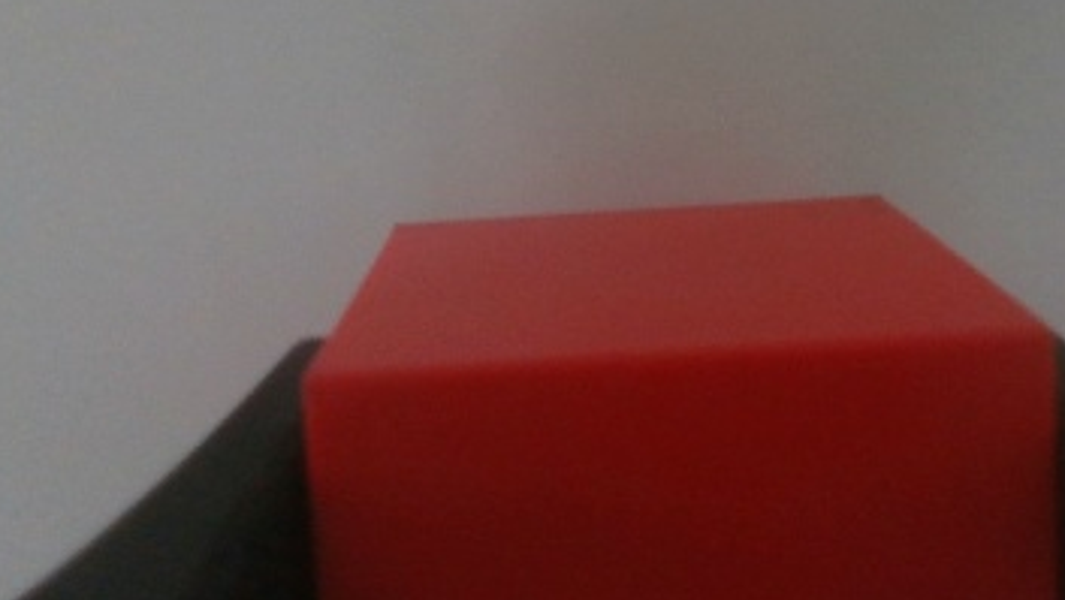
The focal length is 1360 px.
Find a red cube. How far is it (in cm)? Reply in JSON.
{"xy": [683, 420], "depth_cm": 9.8}
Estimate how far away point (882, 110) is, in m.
0.170
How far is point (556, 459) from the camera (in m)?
0.097
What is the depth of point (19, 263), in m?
0.165
